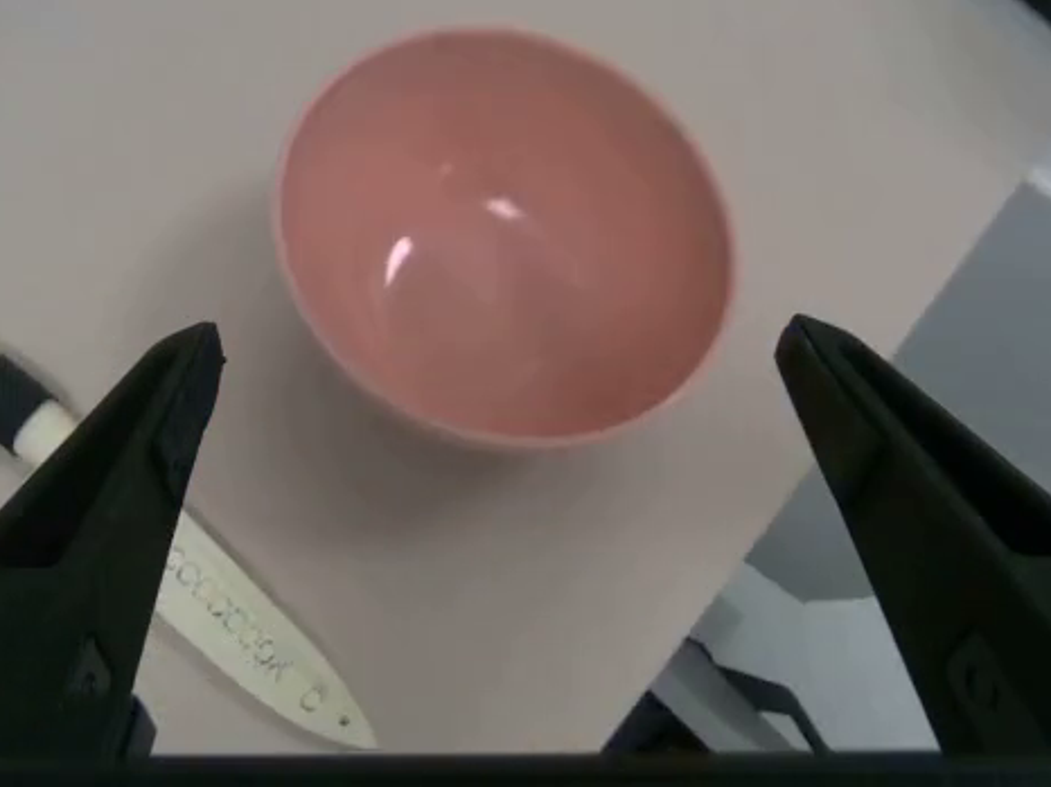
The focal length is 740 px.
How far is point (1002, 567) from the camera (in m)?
0.077
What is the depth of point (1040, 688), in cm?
7.2
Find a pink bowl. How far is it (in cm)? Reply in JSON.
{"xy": [504, 233], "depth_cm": 29.6}
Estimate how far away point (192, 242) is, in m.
0.285
